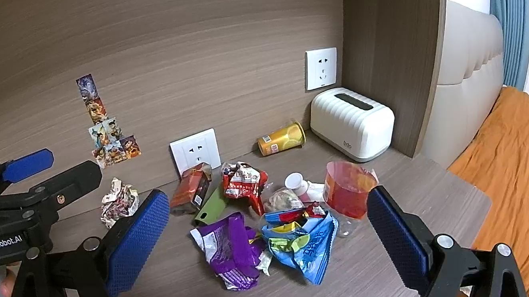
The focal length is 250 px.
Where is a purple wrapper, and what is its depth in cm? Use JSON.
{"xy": [231, 251], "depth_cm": 25.2}
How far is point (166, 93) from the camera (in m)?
0.371
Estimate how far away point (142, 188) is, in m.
0.414
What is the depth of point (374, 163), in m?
0.449
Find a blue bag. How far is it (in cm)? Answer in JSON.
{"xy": [306, 243], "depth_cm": 25.3}
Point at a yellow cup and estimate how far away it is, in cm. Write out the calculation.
Location: (281, 138)
Edge pixels: (260, 151), (303, 131)
Apparent size = sqrt((303 - 260)^2 + (151 - 131)^2) = 47 px
Physical size: about 9.7 cm
Distance from the camera = focal length * physical size / apparent size = 250 * 9.7 / 47 = 51.6 cm
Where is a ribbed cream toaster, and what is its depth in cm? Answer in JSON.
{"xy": [352, 124], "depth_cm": 43.3}
